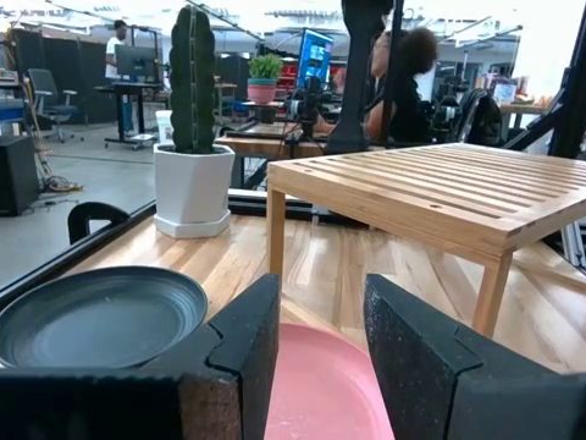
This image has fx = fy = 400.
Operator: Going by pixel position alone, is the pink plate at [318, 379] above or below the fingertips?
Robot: below
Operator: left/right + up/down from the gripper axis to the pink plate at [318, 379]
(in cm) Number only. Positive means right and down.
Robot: (1.4, 19.7)
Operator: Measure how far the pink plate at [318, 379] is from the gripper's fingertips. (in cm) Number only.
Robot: 27.3
